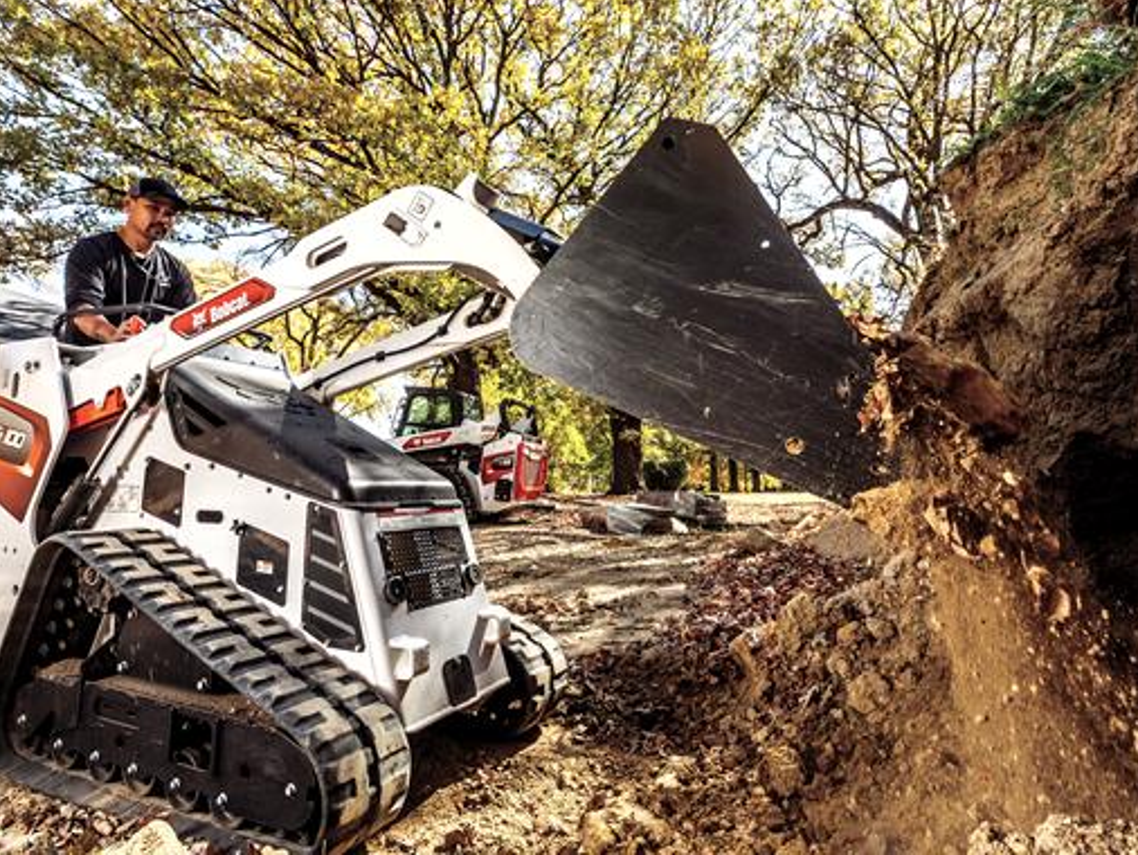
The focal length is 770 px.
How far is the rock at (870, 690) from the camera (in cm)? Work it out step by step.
Edge pixels: (869, 670), (870, 716)
Physical size ~ 18.8 cm
Size in the image = sqrt((870 - 869)**2 + (716 - 670)**2) = 46 px
Depth = focal length * physical size / size in the image = 770 * 18.8 / 46 = 314.7 cm
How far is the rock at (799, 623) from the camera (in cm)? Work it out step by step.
Edge pixels: (810, 593), (783, 652)
Physical size ~ 32.6 cm
Size in the image = sqrt((810 - 783)**2 + (652 - 593)**2) = 65 px
Depth = focal length * physical size / size in the image = 770 * 32.6 / 65 = 386.2 cm
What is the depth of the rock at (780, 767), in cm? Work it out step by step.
Edge pixels: (783, 744), (783, 797)
Physical size ~ 20.3 cm
Size in the image = 797 - 744 = 53 px
Depth = focal length * physical size / size in the image = 770 * 20.3 / 53 = 294.9 cm
